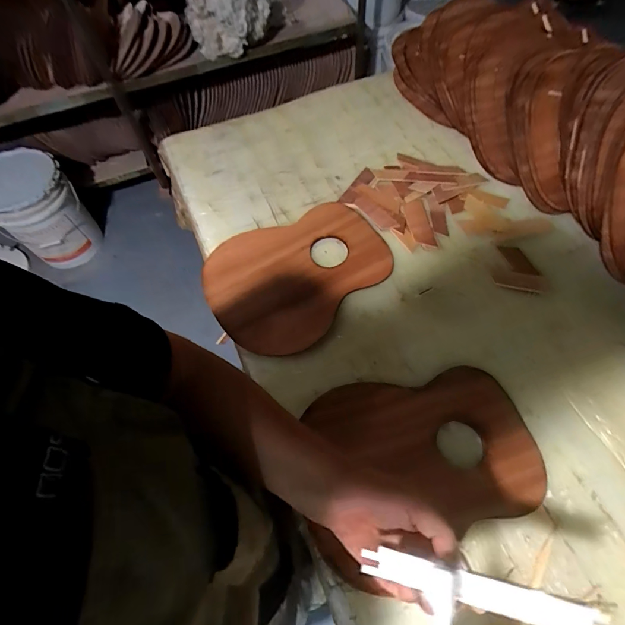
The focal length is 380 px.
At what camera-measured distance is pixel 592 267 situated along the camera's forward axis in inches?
24.52

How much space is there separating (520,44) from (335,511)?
2.459 feet

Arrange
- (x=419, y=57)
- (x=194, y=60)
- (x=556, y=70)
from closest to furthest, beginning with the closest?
(x=556, y=70) → (x=419, y=57) → (x=194, y=60)

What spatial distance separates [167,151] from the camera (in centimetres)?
80.6

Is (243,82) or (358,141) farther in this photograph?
(243,82)

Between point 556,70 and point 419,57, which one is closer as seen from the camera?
point 556,70

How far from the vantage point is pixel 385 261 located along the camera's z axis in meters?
0.644

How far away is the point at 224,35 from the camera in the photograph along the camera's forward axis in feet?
4.647

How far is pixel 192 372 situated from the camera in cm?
34.6

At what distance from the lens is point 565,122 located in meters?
0.582

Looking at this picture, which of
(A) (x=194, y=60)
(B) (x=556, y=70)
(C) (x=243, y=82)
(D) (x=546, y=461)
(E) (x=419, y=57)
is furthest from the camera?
(C) (x=243, y=82)

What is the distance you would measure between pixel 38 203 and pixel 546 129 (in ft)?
5.417

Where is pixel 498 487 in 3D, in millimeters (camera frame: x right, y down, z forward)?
(234, 220, 480)

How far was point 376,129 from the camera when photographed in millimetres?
786

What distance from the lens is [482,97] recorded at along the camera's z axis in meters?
0.654

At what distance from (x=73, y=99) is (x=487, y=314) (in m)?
1.861

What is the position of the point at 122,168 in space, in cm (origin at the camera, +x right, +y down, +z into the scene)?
(-91.6, -69.3, 183.4)

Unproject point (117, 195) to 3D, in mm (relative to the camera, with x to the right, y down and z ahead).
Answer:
(-993, -599, 1945)

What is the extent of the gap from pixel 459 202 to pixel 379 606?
2.034ft

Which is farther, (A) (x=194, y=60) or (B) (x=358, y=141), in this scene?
(A) (x=194, y=60)

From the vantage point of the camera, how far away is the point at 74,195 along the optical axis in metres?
1.568

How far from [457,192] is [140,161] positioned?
161.2 cm

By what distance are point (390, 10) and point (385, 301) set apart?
1.697 m
